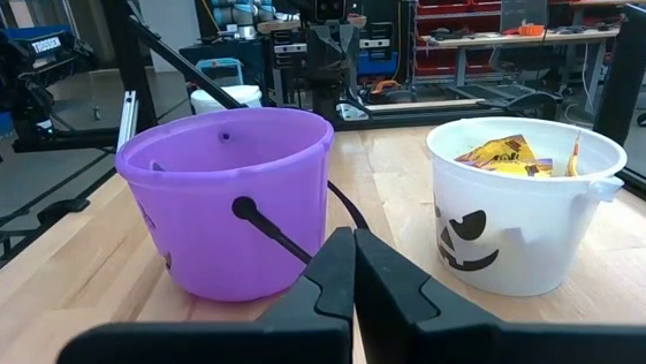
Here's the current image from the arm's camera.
Looking at this photo, is the spot at [478, 249] farther from the camera than the spot at [192, 153]?

No

What is the depth value of the spot at [59, 344]? Use centimetres. Answer in a sentence.

The spot at [59, 344] is at a depth of 29.4 cm.

Give the range difference of the spot at [403, 25] relative to the spot at [469, 239]. Use centimetres. Answer in a sentence.

From the viewpoint, the spot at [403, 25] is farther than the spot at [469, 239] by approximately 376.7 cm.

Please verify whether the lens is less than 50 cm from the spot at [130, 44].

No

Could you work out the distance between the spot at [192, 153] and the spot at [478, 249]? Use centimetres. Answer in a sentence.

Going straight from the spot at [192, 153] to the spot at [478, 249] covers 28.6 cm.

